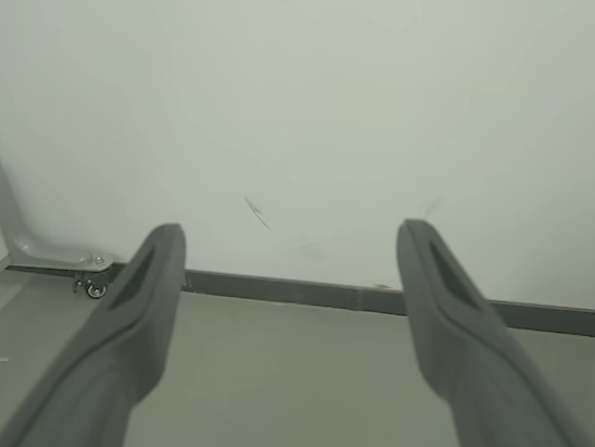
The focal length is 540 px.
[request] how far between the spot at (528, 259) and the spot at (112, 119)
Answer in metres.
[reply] 0.662
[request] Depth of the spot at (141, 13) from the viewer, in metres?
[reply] 0.741
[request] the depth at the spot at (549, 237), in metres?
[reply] 0.762
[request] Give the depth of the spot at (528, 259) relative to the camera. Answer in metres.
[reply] 0.786
